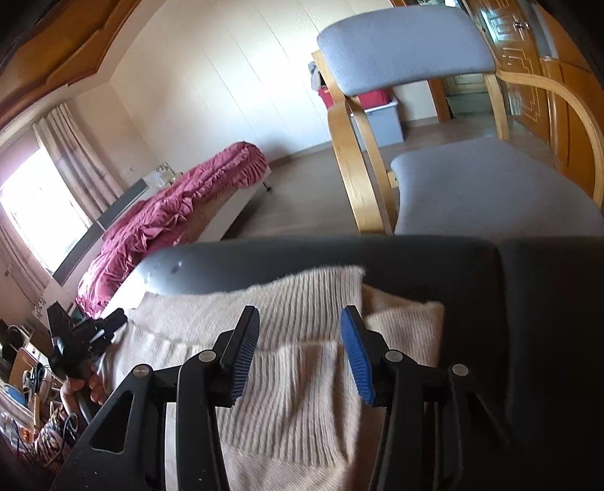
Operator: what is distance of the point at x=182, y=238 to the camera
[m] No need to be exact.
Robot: I'd say 1.15 metres.
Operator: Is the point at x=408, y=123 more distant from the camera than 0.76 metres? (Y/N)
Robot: Y
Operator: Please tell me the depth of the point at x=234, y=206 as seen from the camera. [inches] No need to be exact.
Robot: About 62 inches.
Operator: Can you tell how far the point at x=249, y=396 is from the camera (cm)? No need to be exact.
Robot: Its depth is about 13 centimetres.
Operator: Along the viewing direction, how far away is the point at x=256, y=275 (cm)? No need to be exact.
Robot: About 29 centimetres from the camera.
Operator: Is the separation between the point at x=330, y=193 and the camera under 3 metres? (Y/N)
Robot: Y
